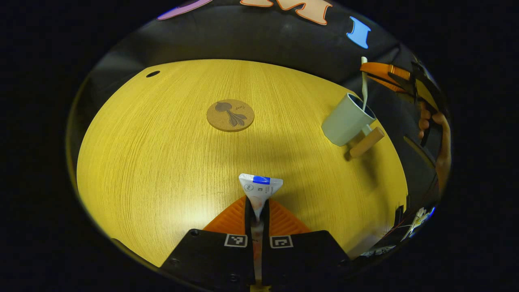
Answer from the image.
- Determine whether the coaster is narrower than 3.5 cm. (yes/no)
- no
- Taking depth into account, what's the distance between the toothpaste seen at (260, 187) and the cup seen at (348, 121)?
- It comes to 18.5 cm.
- i need the depth for the coaster
- Approximately 21.5 cm.
